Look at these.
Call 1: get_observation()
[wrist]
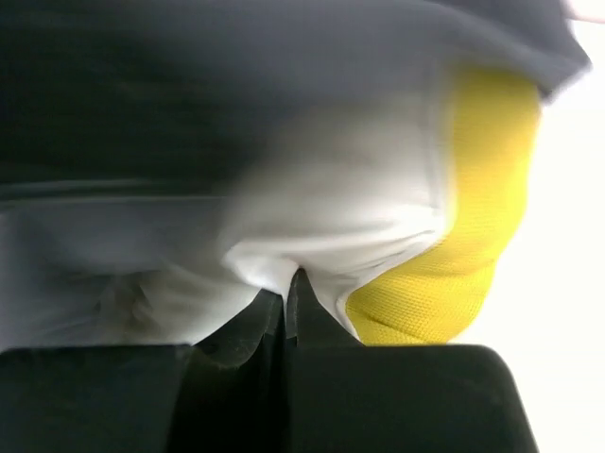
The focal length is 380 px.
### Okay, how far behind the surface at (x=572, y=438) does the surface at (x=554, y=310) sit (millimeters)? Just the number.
39

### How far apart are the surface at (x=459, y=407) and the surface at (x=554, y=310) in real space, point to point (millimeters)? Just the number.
260

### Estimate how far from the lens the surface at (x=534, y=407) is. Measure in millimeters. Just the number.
215

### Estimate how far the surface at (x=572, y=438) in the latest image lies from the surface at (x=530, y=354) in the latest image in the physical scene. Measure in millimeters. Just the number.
46

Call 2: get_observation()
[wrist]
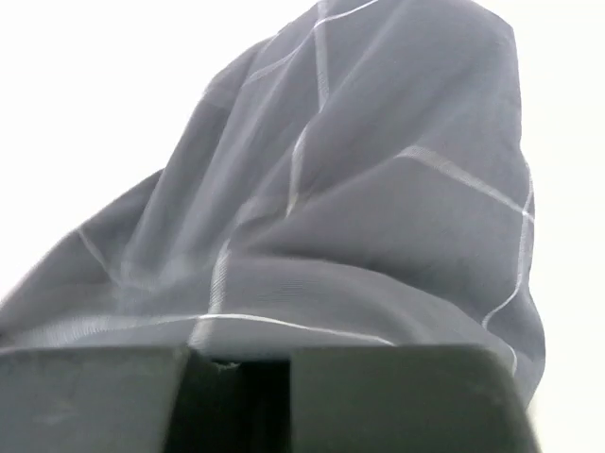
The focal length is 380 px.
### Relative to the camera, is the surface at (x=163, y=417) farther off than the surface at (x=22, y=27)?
No

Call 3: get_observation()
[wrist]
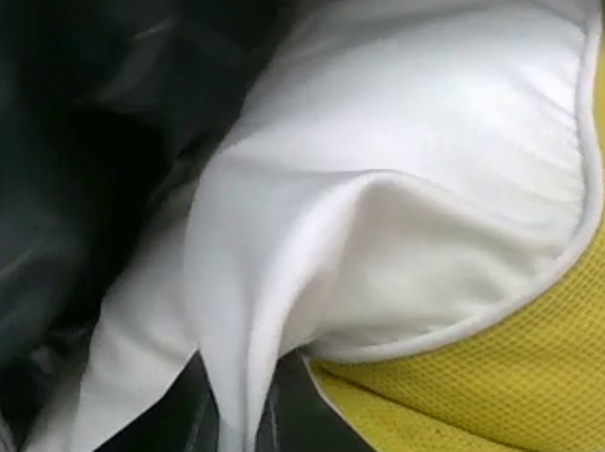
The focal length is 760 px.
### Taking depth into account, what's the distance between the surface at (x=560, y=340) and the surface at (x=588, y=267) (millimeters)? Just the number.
15

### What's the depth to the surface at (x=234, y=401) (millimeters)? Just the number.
104

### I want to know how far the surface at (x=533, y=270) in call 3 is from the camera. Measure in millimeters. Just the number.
138

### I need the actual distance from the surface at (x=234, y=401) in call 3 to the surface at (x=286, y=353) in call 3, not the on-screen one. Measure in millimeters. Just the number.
25

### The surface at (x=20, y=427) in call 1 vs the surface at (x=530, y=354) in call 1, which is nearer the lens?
surface at (x=20, y=427) in call 1

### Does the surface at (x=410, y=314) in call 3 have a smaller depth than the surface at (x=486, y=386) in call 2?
No

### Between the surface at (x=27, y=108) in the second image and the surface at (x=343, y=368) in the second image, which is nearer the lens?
surface at (x=343, y=368) in the second image

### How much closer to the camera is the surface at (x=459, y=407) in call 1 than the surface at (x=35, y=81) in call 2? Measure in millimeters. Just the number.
561

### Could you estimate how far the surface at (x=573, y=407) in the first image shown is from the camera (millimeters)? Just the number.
208

